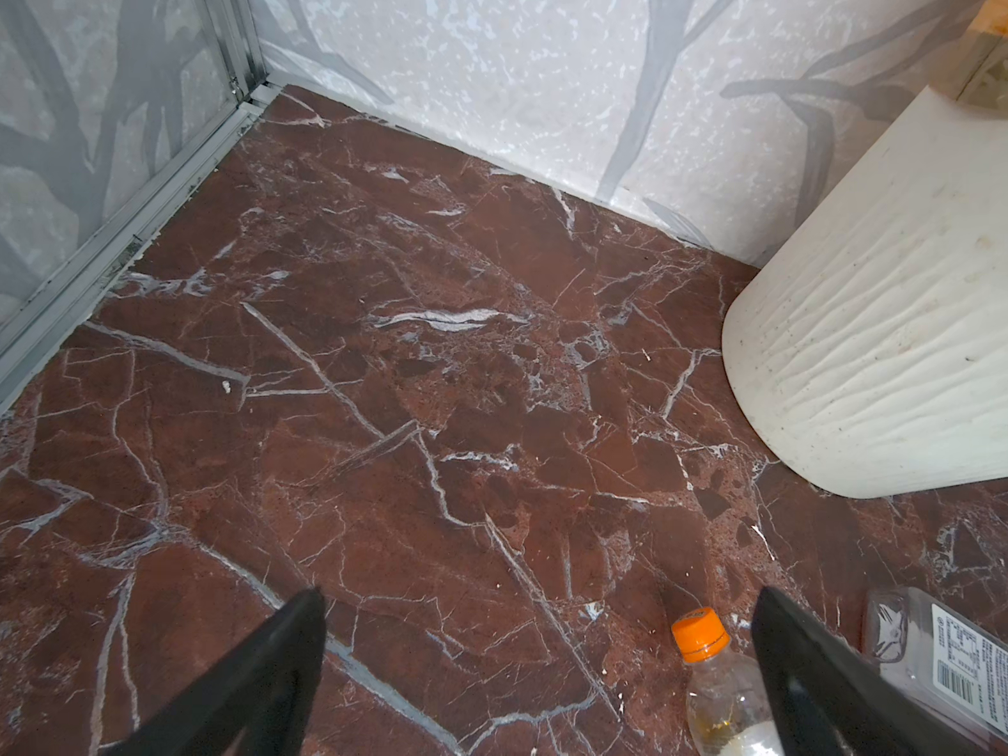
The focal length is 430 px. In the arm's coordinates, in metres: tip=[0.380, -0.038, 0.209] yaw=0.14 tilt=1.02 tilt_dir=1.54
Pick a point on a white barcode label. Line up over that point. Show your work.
White barcode label: at (993, 685)
Spot straight below the gripper: (444, 632)
Gap right in the image ≈ 0.375 m
Gap up in the image ≈ -0.033 m
Image right, in the arm's axes = (cos(yaw), sin(yaw)) = (cos(0.14), sin(0.14)) = (0.990, 0.140)
Image up, in the arm's axes = (-sin(yaw), cos(yaw)) = (-0.140, 0.990)
Move = gap right · image right + gap up · image up = 0.375 · (0.990, 0.140) + (-0.033) · (-0.140, 0.990) = (0.376, 0.020) m
New position = tip + move = (0.380, -0.038) + (0.376, 0.020) = (0.756, -0.018) m
Length of the move = √(0.376² + 0.020²) = 0.377 m
Already lined up (within 0.02 m)? 0.377 ≥ 0.02, so no
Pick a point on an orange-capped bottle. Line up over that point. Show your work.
Orange-capped bottle: at (725, 698)
Spot straight below the gripper: (444, 632)
Gap right in the image ≈ 0.154 m
Gap up in the image ≈ -0.032 m
Image right, in the arm's axes = (cos(yaw), sin(yaw)) = (cos(0.14), sin(0.14)) = (0.990, 0.140)
Image up, in the arm's axes = (-sin(yaw), cos(yaw)) = (-0.140, 0.990)
Move = gap right · image right + gap up · image up = 0.154 · (0.990, 0.140) + (-0.032) · (-0.140, 0.990) = (0.157, -0.010) m
New position = tip + move = (0.380, -0.038) + (0.157, -0.010) = (0.537, -0.048) m
Length of the move = √(0.157² + (-0.010)²) = 0.157 m
Already lined up (within 0.02 m)? 0.157 ≥ 0.02, so no
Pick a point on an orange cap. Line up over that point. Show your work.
Orange cap: at (699, 632)
Spot straight below the gripper: (444, 632)
Gap right in the image ≈ 0.148 m
Gap up in the image ≈ -0.002 m
Image right, in the arm's axes = (cos(yaw), sin(yaw)) = (cos(0.14), sin(0.14)) = (0.990, 0.140)
Image up, in the arm's axes = (-sin(yaw), cos(yaw)) = (-0.140, 0.990)
Move = gap right · image right + gap up · image up = 0.148 · (0.990, 0.140) + (-0.002) · (-0.140, 0.990) = (0.147, 0.019) m
New position = tip + move = (0.380, -0.038) + (0.147, 0.019) = (0.527, -0.019) m
Length of the move = √(0.147² + 0.019²) = 0.148 m
Already lined up (within 0.02 m)? 0.148 ≥ 0.02, so no
